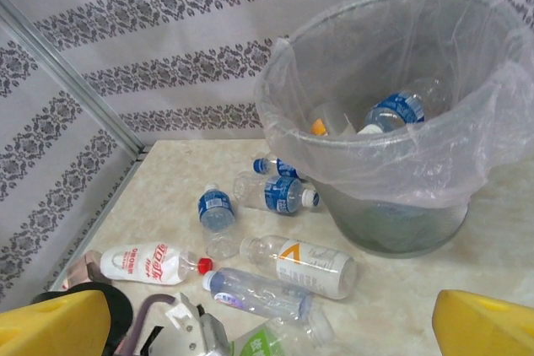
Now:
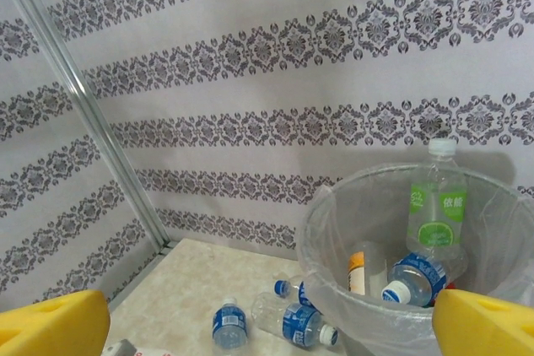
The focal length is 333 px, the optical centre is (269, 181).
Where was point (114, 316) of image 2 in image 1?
[106, 225]
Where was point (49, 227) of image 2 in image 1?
[8, 151]
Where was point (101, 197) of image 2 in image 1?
[55, 112]
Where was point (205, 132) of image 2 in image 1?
[142, 10]
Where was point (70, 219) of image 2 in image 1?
[28, 140]
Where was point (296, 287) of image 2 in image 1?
[274, 161]
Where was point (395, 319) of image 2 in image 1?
[359, 150]
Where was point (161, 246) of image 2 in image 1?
[137, 153]
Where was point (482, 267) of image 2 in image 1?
[455, 99]
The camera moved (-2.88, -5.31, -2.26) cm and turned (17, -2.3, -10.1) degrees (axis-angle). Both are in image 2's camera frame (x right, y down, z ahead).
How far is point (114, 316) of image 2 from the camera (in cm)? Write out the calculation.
Match in image 1: (106, 225)
Lens distortion: small
With the camera's turn undone = (106, 225) rotated by (-17, 2.3, 10.1) degrees = (97, 299)
Disparity in x = 97 - 114 = -17 px
Pixels from centre = 97 - 269 = -172 px
Depth = (focal length * move right - pixels from centre * move ahead) / disparity = (333 * (-2.88) - (-172) * (-2.26)) / (-17) = (-959.04 - 388.72) / (-17) = -1347.76 / (-17) = 79.3 cm
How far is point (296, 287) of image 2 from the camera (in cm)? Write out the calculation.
Match in image 1: (274, 161)
Lens distortion: small
With the camera's turn undone = (274, 161) rotated by (-17, 2.3, 10.1) degrees = (282, 263)
Disparity in y = 263 - 287 = -24 px
Pixels from centre = 263 - 181 = 82 px
Depth = (focal length * move down - pixels from centre * move ahead) / disparity = (333 * (-5.31) - 82 * (-2.26)) / (-24) = (-1768.23 - (-185.32)) / (-24) = -1582.91 / (-24) = 66.0 cm
